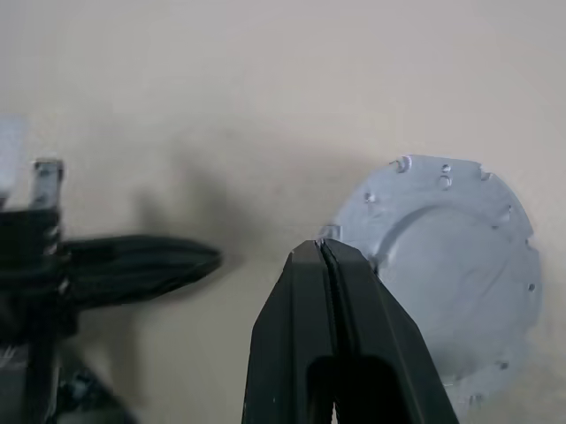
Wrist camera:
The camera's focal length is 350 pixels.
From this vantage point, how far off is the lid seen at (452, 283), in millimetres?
Roughly 101 millimetres

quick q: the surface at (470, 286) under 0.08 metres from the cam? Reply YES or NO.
NO

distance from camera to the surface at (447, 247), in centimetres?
Roughly 10.3 centimetres

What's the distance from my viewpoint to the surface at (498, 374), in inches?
Roughly 3.9 inches

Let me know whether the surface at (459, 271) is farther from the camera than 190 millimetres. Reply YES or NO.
NO

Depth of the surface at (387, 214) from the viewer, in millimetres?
Roughly 105 millimetres

